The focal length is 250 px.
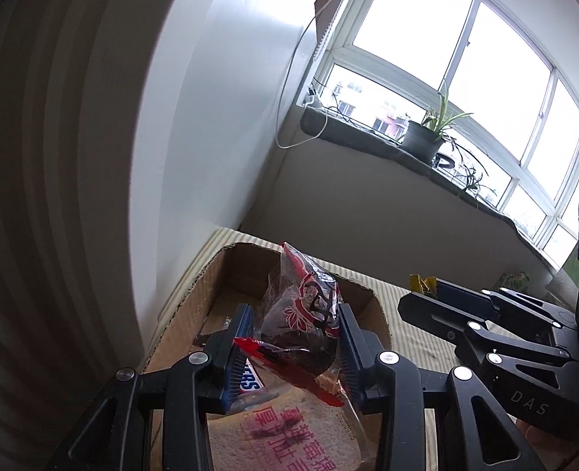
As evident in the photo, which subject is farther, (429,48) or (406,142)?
(429,48)

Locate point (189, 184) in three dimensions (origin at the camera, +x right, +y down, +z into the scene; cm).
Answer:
(-8.1, -4.2, 19.3)

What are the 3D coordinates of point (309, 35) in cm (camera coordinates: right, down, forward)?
(3.9, -41.0, 39.9)

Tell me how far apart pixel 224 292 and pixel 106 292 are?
0.13 metres

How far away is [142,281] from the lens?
0.464 feet

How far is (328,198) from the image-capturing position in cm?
76.4

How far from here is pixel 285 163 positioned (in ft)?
2.40

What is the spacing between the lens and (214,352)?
3.04 inches

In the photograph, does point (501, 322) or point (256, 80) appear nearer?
point (501, 322)

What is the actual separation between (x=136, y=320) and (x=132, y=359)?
0.08 meters

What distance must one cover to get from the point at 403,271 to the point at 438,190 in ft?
1.05

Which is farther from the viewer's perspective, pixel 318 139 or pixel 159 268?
pixel 318 139

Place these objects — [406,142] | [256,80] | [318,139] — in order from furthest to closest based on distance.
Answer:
[406,142] > [318,139] > [256,80]

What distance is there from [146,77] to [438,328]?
177mm

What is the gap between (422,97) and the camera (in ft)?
3.90

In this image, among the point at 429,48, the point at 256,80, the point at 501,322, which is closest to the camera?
the point at 501,322

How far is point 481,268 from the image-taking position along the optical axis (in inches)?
32.46

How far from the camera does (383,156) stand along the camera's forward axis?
2.256 ft

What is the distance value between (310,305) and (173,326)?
0.10 meters

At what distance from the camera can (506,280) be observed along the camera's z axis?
80.5 centimetres

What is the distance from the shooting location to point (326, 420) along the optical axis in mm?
127

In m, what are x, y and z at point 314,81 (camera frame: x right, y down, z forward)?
(0.130, -0.823, 1.167)

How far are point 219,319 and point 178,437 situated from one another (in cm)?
19.2
